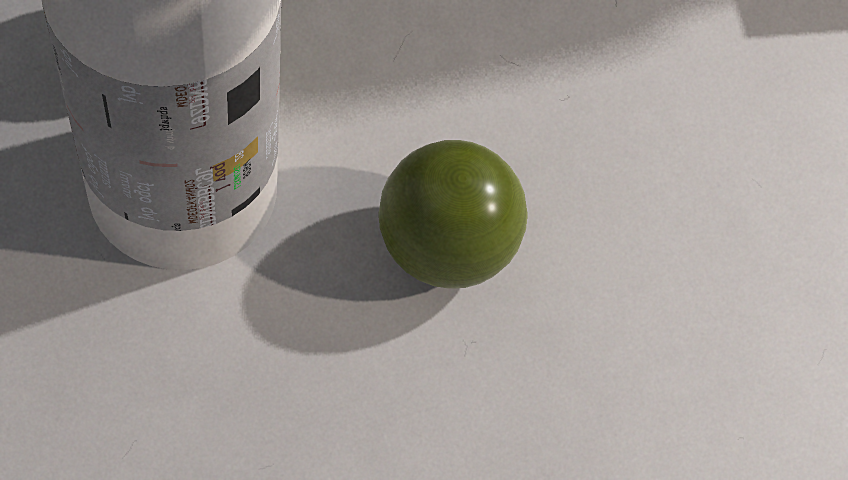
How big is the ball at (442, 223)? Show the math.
Physical size ≈ 6.4 cm
Edge pixels: (400, 266), (504, 162)
Size in pixels = √((504 - 400)² + (266 - 162)²) = 147 px
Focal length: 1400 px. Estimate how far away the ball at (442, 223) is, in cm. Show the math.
Depth = focal length × physical size / size in pixels = 1400 × 6.4 / 147 = 61.0 cm
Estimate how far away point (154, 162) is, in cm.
55.2
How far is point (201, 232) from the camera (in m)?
0.611
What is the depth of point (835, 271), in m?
0.676
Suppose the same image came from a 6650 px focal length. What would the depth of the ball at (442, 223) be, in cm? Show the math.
Depth = focal length × physical size / size in pixels = 6650 × 6.4 / 147 = 289.5 cm
